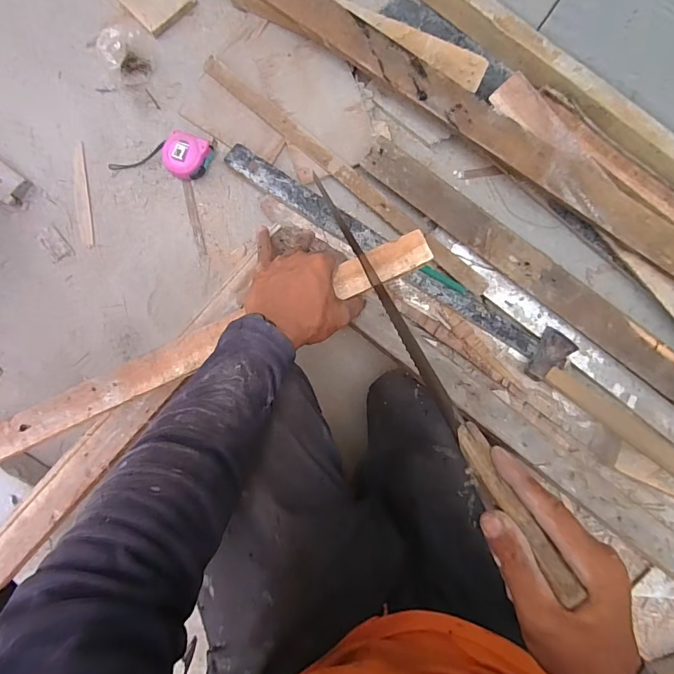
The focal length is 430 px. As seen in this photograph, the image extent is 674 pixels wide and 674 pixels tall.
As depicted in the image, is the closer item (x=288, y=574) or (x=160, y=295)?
(x=288, y=574)

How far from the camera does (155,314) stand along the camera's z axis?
0.738 metres

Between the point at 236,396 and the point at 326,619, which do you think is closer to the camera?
the point at 236,396

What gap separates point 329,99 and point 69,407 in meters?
0.635

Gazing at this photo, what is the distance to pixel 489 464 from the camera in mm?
344

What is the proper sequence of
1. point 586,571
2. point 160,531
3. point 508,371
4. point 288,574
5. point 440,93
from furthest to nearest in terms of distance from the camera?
point 508,371 > point 440,93 > point 288,574 > point 586,571 > point 160,531

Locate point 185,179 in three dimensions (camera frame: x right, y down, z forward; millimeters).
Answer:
(-270, -282, 724)

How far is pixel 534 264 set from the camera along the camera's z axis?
68.7 cm

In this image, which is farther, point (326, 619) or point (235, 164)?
point (235, 164)

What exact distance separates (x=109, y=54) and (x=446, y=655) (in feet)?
3.076

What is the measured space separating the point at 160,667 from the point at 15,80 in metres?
0.954

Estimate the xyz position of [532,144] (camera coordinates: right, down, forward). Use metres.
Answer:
(0.302, -0.302, 0.662)

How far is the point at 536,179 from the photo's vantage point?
67.9cm

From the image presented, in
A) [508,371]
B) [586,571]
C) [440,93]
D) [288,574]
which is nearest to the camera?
[586,571]

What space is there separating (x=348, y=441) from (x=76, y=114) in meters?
0.772

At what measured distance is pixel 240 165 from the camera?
709 millimetres

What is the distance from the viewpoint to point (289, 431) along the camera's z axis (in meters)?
0.419

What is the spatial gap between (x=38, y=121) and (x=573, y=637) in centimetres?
100.4

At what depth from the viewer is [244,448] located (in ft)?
1.080

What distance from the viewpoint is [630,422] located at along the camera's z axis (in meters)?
0.681

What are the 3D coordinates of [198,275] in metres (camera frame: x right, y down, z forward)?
(-0.247, -0.111, 0.739)

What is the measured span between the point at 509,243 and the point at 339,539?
0.506m

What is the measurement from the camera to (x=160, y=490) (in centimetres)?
26.7
